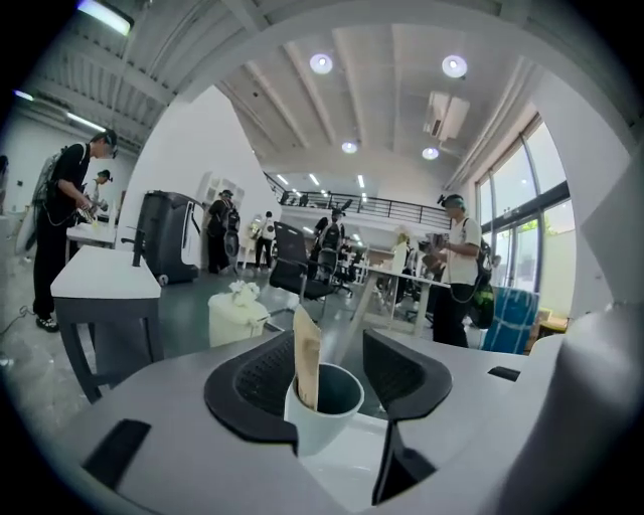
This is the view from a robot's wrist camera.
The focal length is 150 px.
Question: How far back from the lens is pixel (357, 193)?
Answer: 6.88 m.

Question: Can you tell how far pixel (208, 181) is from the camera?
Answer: 2.33 m.

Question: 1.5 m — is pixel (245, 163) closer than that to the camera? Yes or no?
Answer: No.

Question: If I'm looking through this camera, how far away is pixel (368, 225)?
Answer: 6.08 m.

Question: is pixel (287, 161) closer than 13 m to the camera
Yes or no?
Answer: Yes.

